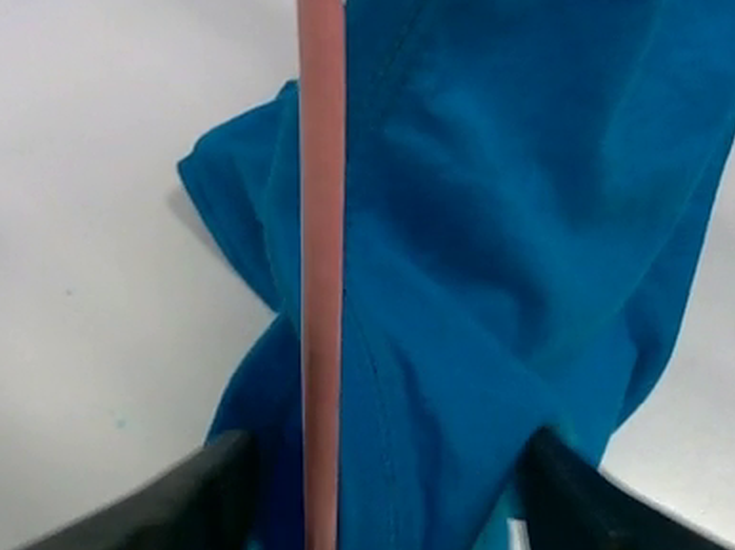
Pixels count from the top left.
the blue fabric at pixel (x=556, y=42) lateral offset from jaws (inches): right: 1.3
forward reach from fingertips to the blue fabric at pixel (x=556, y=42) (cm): 5.3
